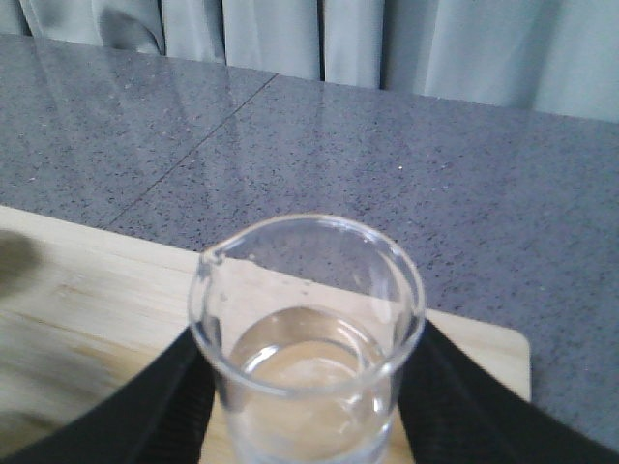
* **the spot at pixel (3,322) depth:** 24.0 centimetres.
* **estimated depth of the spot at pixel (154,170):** 38.7 centimetres.
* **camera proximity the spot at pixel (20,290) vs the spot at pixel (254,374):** The spot at pixel (254,374).
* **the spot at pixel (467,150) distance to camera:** 41.7 centimetres.
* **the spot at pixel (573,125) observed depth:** 45.4 centimetres.
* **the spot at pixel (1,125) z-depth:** 44.0 centimetres.
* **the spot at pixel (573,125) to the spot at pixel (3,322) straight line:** 47.8 centimetres.
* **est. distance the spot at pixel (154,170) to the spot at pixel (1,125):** 17.3 centimetres.
